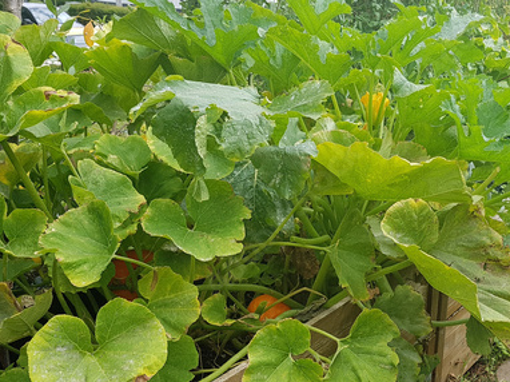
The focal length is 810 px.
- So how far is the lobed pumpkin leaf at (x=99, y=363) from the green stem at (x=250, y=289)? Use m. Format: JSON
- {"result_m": 0.45}
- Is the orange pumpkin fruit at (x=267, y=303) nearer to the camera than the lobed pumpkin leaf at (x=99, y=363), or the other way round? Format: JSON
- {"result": "lobed pumpkin leaf"}
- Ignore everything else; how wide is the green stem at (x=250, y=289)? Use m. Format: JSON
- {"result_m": 0.01}
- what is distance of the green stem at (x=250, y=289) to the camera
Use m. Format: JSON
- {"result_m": 1.65}
